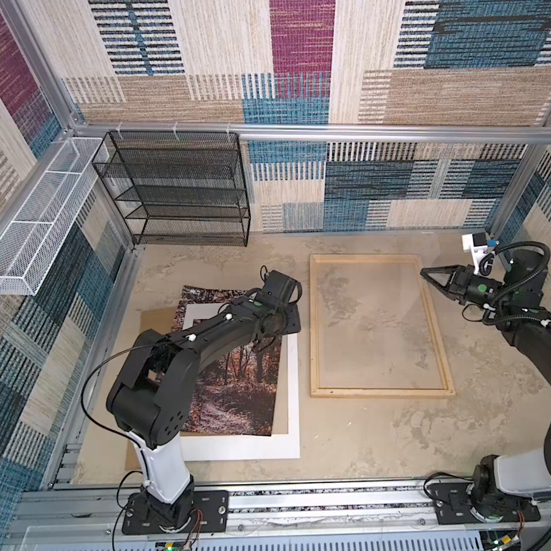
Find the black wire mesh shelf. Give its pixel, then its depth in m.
(172, 188), 1.127 m
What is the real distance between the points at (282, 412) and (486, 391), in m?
0.486
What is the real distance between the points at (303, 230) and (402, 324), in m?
0.454
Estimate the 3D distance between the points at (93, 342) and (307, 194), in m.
0.742
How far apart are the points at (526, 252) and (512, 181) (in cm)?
52.4
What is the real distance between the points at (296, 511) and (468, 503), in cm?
34.0
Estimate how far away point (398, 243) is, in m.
1.218
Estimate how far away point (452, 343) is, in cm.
98.4
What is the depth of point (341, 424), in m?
0.860
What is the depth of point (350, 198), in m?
1.180
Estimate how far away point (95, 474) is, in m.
0.799
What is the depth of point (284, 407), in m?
0.883
